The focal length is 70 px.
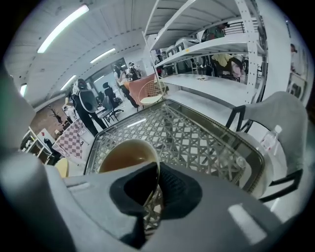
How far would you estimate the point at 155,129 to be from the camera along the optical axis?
1.096ft

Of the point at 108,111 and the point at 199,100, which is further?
the point at 108,111

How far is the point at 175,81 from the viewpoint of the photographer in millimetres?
1164

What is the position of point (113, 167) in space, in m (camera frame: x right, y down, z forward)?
(-0.096, 0.090, 0.134)

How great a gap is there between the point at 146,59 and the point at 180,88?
361.5 cm

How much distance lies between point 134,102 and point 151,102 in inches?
56.17

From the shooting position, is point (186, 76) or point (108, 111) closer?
point (186, 76)

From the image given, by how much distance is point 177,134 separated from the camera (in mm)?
275

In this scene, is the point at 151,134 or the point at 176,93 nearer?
the point at 151,134

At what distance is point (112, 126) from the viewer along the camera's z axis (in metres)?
0.477

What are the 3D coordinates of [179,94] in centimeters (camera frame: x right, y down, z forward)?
(55.6, -83.6, 183.1)

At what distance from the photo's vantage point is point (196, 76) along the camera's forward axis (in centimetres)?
106.4

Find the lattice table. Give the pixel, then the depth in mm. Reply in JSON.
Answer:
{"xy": [197, 138], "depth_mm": 236}

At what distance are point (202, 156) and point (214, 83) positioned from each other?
0.945m

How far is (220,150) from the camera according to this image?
0.574 ft

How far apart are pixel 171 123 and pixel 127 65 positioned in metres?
5.309

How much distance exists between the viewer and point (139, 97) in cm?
133.5

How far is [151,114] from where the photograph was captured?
441mm
